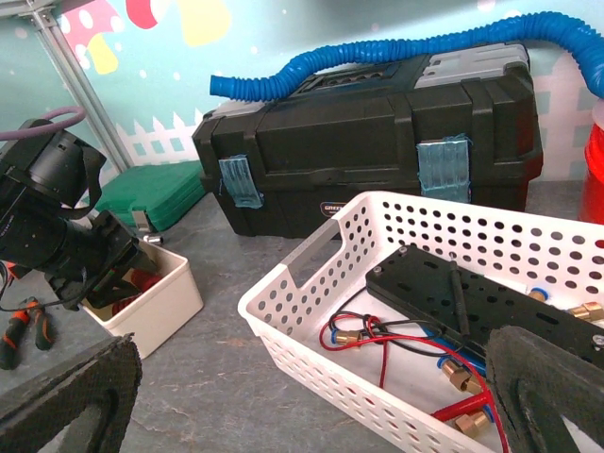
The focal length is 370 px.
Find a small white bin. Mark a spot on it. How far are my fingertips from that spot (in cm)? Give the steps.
Where the fingertips would meet: at (303, 351), depth ≈ 9.6 cm
Small white bin: at (162, 310), depth ≈ 40.1 cm
Ahead = object depth - fingertip depth = 40.1 - 9.6 = 30.5 cm
Right of the fingertips ≈ -15.1 cm
Down from the fingertips ≈ 6.1 cm
Straight-line distance = sqrt(ahead^2 + right^2 + down^2) = sqrt(30.5^2 + (-15.1)^2 + 6.1^2) = 34.6 cm
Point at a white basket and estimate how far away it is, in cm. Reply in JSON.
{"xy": [523, 250], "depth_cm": 32.5}
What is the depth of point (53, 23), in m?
0.71
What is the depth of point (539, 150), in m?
0.34
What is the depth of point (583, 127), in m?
0.47
